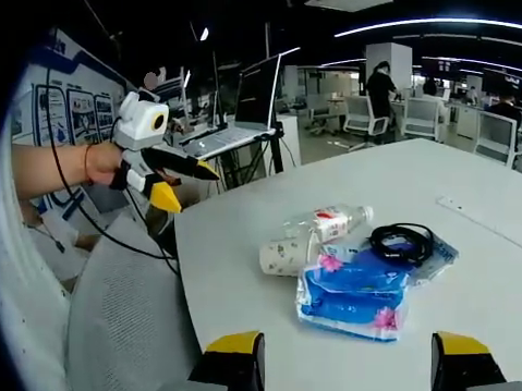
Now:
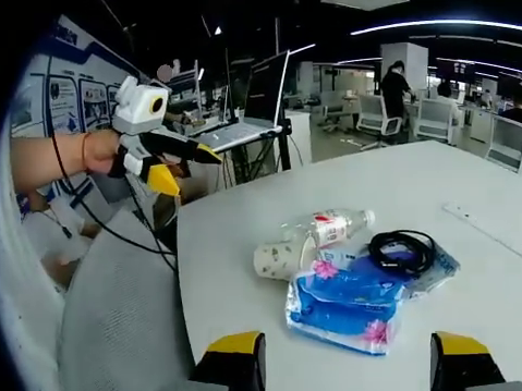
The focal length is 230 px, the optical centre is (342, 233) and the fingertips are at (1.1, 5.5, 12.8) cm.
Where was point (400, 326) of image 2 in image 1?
[407, 312]
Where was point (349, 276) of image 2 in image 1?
[354, 268]
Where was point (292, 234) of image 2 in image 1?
[295, 232]
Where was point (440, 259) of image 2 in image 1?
[439, 249]
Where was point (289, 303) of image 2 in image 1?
[299, 296]
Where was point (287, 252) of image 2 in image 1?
[293, 247]
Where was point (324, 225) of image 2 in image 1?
[326, 222]
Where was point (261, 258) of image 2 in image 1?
[267, 256]
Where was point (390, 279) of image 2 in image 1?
[394, 269]
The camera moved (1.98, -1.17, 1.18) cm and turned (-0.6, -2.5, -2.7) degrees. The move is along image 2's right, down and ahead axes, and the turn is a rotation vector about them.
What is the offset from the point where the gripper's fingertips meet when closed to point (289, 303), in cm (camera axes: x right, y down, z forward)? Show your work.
Same point in image 1: (299, 296)
Lens distortion: small
Without the rotation = (299, 296) rotated by (0.6, 2.5, 2.7) degrees = (307, 291)
Shift in x = 307 - 289 = 18 px
Pixels from centre = 307 - 342 = -35 px
Depth = (focal length * move right - pixels from centre * move ahead) / shift = (230 * 1.98 - (-35) * 1.18) / 18 = (455.4 - (-41.3)) / 18 = 496.7 / 18 = 27.6 cm
Right of the camera ≈ -6.7 cm
Down from the camera ≈ 8.9 cm
Offset = (right, down, depth) - fingertips = (-6.7, 8.9, 27.6) - (1.1, 5.5, 12.8) = (-7.8, 3.4, 14.8) cm
If I closed now, would that point be between the fingertips? no
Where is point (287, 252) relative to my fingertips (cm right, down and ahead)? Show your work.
Same point in image 1: (293, 247)
Lens distortion: small
Without the rotation = (293, 247) rotated by (0.6, 2.5, 2.7) degrees = (303, 242)
Shift in x = 303 - 287 = 16 px
Pixels from centre = 303 - 342 = -39 px
Depth = (focal length * move right - pixels from centre * move ahead) / shift = (230 * 1.98 - (-39) * 1.18) / 16 = (455.4 - (-46.02)) / 16 = 501.42 / 16 = 31.3 cm
Right of the camera = (x - centre x) * depth / focal length = (287 - 342) * 31.3 / 230 = -7.5 cm
Down from the camera = (y - centre y) * depth / focal length = (252 - 233) * 31.3 / 230 = 2.6 cm
Offset = (right, down, depth) - fingertips = (-7.5, 2.6, 31.3) - (1.1, 5.5, 12.8) = (-8.6, -2.9, 18.5) cm
If I closed now, would that point be between the fingertips? no
